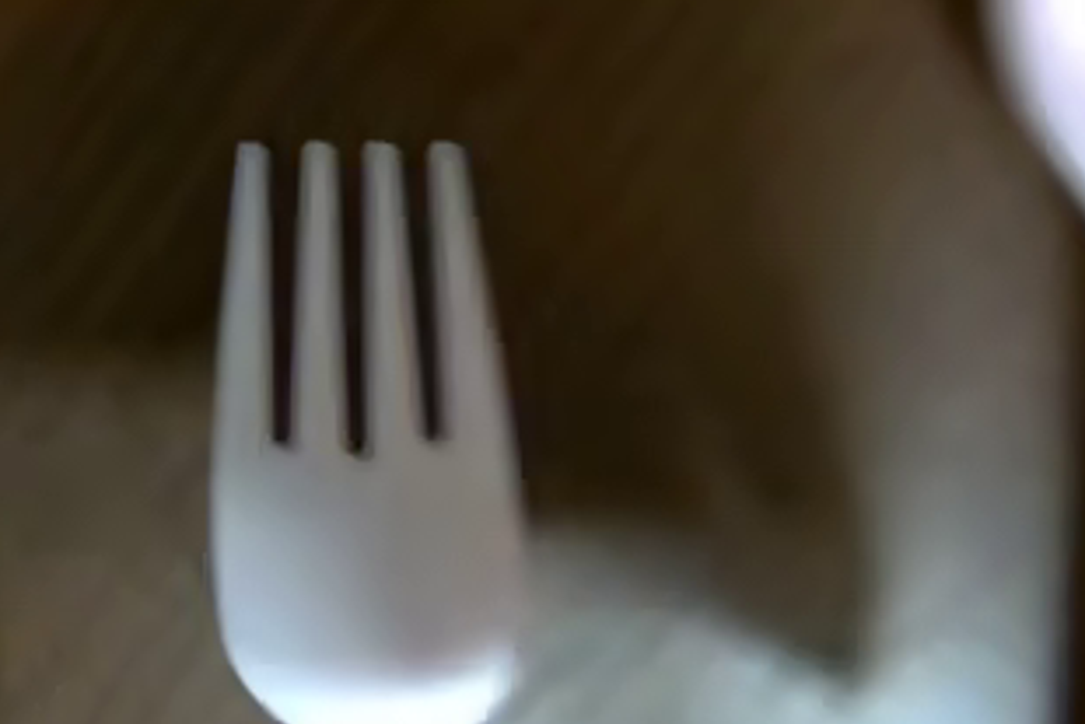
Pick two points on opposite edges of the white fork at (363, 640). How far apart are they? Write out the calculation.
Real size ~ 2.5 cm
Edge pixels: (222, 640), (516, 640)
Size in pixels = 516 - 222 = 294 px
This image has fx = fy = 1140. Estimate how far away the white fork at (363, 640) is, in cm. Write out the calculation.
Depth = focal length * real size / size in pixels = 1140 * 2.5 / 294 = 9.7 cm
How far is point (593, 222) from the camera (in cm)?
9.4
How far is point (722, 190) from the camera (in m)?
0.094
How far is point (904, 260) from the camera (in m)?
0.096
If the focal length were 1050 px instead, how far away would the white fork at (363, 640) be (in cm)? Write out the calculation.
Depth = focal length * real size / size in pixels = 1050 * 2.5 / 294 = 8.9 cm
